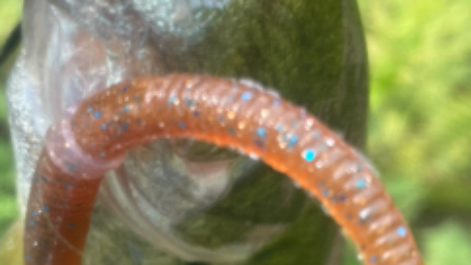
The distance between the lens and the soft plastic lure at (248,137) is 0.125 metres.
